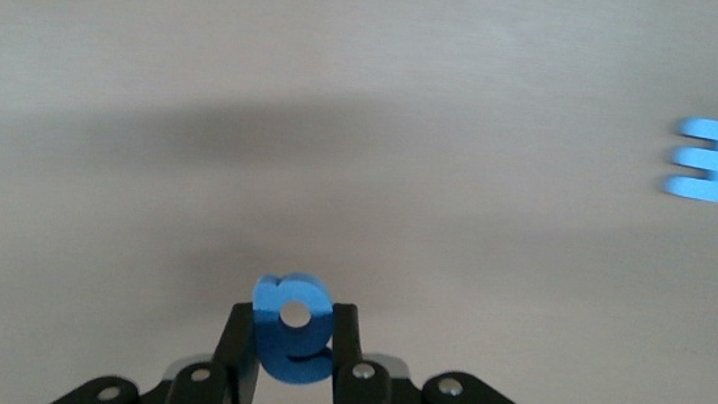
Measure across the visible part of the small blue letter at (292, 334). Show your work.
True span ~ 3.2 cm
Edge pixels: (292, 274), (292, 384)
Span in the image = 384 - 274 = 110 px
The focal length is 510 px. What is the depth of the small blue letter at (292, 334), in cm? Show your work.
Depth = focal length * true span / span in the image = 510 * 3.2 / 110 = 14.8 cm
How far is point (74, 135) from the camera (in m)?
0.249
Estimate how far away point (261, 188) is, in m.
0.246
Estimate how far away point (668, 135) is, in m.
0.231
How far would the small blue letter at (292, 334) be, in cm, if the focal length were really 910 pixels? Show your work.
Depth = focal length * true span / span in the image = 910 * 3.2 / 110 = 26.5 cm
